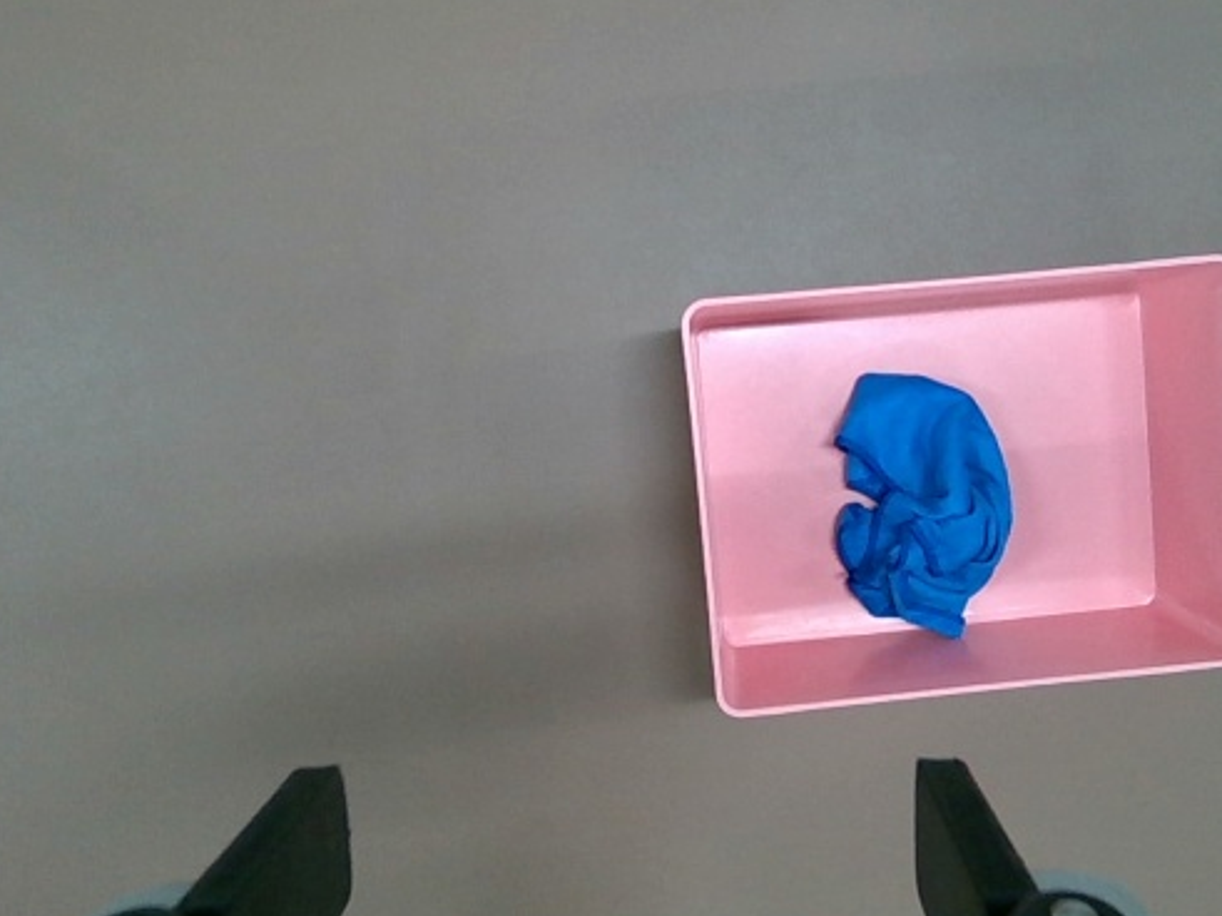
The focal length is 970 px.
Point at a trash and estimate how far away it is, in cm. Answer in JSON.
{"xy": [922, 499], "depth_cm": 62.5}
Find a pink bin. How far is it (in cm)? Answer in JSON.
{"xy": [1188, 454], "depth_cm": 61.1}
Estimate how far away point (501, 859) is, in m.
0.67
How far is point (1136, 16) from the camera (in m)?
0.63
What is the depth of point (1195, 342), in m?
0.59
